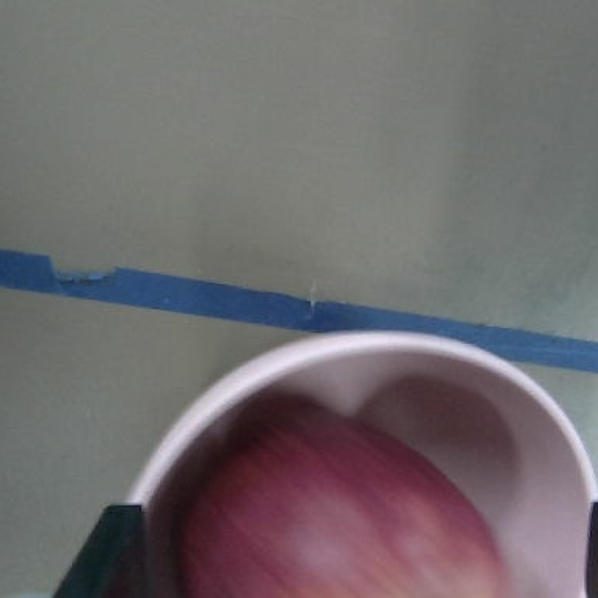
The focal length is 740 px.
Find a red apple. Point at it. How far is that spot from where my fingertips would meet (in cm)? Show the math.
Where the fingertips would meet: pixel (364, 526), depth ≈ 15.9 cm
Red apple: pixel (346, 579), depth ≈ 15.6 cm
Forward = object depth − fingertip depth = 15.6 − 15.9 = -0.3 cm
Right of the fingertips ≈ -0.4 cm
Down from the fingertips ≈ 1.1 cm
Straight-line distance = √(forward² + right² + down²) = √((-0.3)² + (-0.4)² + 1.1²) = 1.2 cm
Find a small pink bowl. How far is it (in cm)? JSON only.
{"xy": [443, 394], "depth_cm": 20.5}
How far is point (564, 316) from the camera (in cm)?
23.1
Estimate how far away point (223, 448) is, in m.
0.188
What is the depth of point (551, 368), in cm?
23.4
